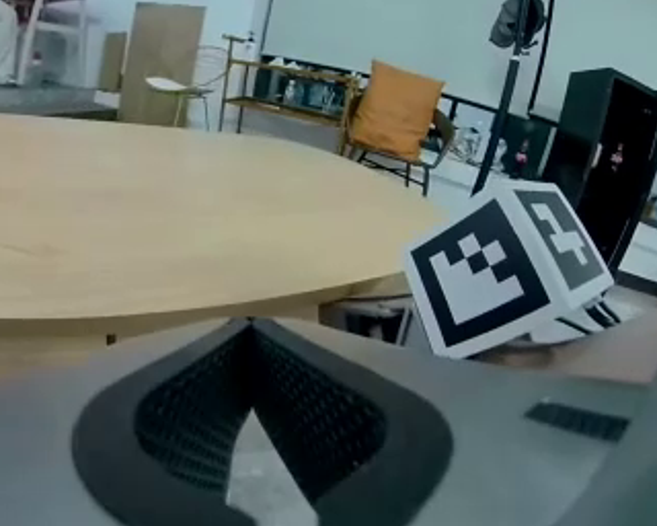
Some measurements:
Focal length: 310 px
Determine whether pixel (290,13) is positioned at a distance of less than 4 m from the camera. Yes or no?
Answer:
Yes.
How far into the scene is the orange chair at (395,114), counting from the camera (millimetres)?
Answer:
Roughly 1462 mm.
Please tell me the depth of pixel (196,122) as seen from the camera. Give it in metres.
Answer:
Roughly 1.815 m.
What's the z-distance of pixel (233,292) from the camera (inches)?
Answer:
Roughly 7.9 in.
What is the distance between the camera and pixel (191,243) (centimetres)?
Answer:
Roughly 22.9 cm.
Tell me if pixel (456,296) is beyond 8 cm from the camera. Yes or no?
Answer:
Yes.
